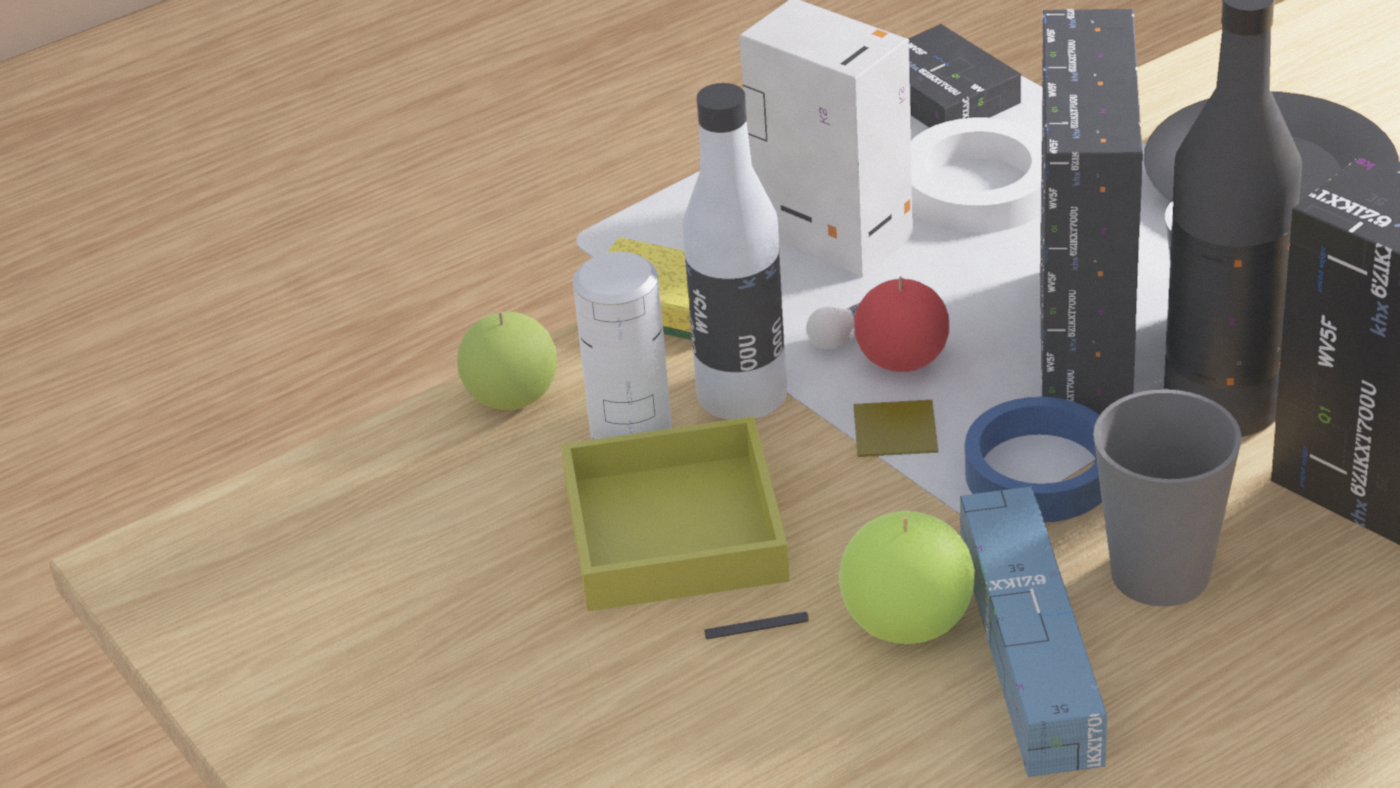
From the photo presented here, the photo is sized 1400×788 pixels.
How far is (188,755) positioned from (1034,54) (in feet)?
7.988

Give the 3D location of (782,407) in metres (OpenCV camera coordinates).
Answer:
(0.054, 0.009, 1.859)

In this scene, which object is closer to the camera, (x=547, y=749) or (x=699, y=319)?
(x=547, y=749)

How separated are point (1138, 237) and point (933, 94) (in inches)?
15.43

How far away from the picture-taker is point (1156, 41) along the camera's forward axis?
388.7 cm

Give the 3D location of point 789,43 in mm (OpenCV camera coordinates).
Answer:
(60, -235, 1899)

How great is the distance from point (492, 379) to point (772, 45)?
295 millimetres

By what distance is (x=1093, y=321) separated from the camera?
177.2cm

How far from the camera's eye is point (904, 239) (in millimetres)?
1988

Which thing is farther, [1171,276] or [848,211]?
[848,211]

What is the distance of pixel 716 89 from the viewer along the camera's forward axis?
68.30 inches

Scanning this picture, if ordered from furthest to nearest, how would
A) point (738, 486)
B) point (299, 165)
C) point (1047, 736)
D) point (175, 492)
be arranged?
point (299, 165), point (175, 492), point (738, 486), point (1047, 736)

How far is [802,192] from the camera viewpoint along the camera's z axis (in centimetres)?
195.6

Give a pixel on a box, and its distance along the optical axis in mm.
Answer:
(957, 79), 2101 mm

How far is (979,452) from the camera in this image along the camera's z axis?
1772 mm

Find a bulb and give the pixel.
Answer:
(830, 326)

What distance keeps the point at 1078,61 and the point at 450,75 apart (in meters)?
2.253

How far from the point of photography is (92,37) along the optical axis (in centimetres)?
408.0

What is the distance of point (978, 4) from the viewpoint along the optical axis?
3.993 meters
